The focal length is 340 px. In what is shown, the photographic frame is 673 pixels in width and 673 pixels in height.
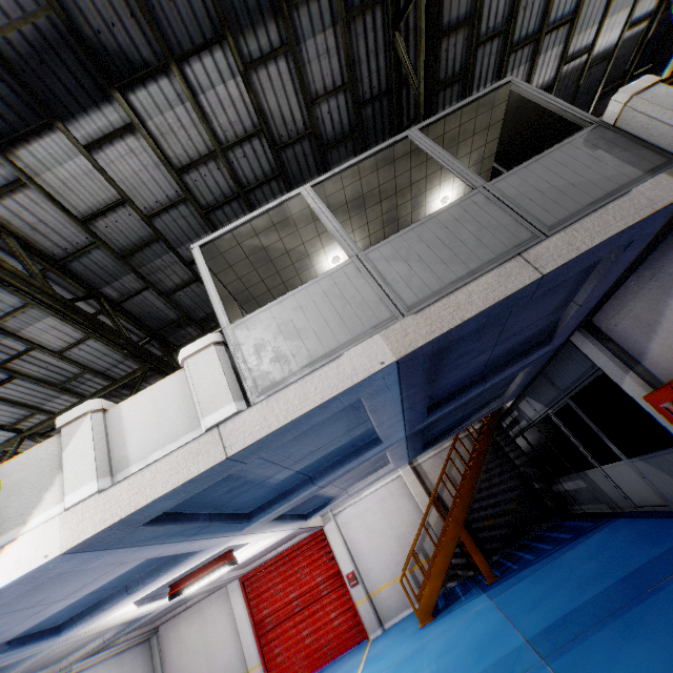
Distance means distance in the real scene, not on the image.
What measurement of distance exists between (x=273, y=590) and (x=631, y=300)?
14804 mm

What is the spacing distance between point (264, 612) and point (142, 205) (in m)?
14.5

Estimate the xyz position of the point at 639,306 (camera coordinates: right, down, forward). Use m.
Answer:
(5.21, -0.51, 5.78)

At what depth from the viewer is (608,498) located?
9430 mm

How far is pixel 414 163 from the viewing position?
19.8ft

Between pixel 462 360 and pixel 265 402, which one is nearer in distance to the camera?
pixel 265 402

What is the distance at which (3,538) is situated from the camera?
368 centimetres

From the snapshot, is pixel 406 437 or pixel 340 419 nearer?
pixel 340 419

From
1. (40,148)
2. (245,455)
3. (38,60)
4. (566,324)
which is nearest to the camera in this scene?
(245,455)

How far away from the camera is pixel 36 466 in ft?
13.2

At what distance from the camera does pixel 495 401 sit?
1040 centimetres

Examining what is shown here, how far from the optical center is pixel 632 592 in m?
5.34

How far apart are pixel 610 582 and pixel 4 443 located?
14631 millimetres

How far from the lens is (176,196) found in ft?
21.6

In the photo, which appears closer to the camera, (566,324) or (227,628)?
(566,324)

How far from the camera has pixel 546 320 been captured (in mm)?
5953

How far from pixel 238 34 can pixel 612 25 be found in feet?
30.7

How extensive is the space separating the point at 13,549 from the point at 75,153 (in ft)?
18.2

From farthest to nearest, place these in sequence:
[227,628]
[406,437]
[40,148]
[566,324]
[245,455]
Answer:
[227,628] > [406,437] > [566,324] > [40,148] > [245,455]

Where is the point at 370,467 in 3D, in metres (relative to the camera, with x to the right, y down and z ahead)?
(0.92, 3.53, 9.08)

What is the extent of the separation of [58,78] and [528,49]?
930 centimetres

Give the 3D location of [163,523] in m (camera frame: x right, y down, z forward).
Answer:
(-2.21, 2.38, 4.30)

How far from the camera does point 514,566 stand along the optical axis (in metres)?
10.1
